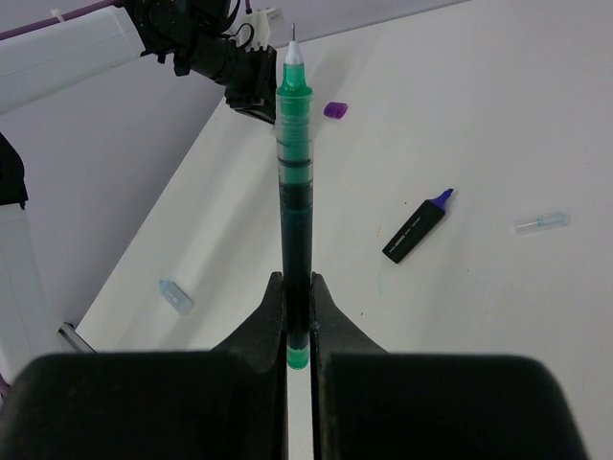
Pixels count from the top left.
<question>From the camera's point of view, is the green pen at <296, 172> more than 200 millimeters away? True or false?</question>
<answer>False</answer>
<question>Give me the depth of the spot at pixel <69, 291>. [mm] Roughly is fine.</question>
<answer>It's roughly 729 millimeters from the lens.</answer>
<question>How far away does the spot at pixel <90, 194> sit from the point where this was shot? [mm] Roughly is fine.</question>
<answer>About 730 millimeters.</answer>
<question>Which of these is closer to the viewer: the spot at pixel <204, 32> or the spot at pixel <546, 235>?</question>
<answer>The spot at pixel <546, 235> is in front.</answer>
